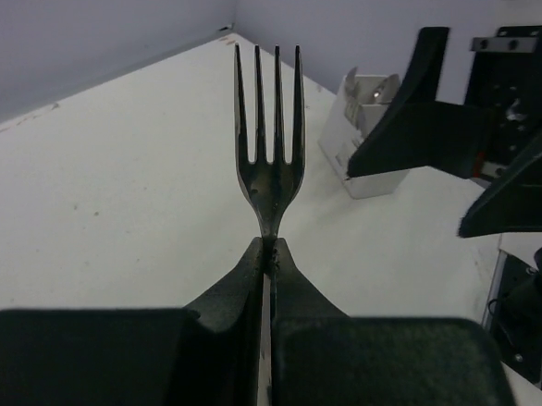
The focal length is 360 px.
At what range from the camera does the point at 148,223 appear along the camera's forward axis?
0.468 meters

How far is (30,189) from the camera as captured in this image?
0.459 meters

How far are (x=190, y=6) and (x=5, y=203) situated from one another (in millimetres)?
517

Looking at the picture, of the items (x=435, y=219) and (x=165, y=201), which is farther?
(x=435, y=219)

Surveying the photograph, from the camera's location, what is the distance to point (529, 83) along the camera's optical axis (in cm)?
20.3

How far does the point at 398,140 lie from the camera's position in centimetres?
25.4

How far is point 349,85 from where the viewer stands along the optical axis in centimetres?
49.6

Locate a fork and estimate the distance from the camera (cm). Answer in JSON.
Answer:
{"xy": [270, 184], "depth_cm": 14.1}

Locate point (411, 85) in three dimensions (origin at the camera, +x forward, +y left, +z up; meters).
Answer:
(0.248, -0.099, 0.083)

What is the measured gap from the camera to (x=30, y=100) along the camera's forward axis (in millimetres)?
555

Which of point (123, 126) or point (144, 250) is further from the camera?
point (123, 126)

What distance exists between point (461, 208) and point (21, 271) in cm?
66.4

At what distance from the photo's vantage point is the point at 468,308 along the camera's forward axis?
1.648 ft

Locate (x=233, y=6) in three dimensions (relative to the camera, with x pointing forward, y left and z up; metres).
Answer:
(0.839, 0.087, 0.459)

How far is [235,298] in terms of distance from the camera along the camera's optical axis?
87 mm

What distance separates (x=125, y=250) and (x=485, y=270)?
532 millimetres

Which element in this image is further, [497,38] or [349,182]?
[349,182]

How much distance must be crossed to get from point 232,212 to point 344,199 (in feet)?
0.611

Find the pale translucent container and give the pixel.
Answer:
[359, 141]
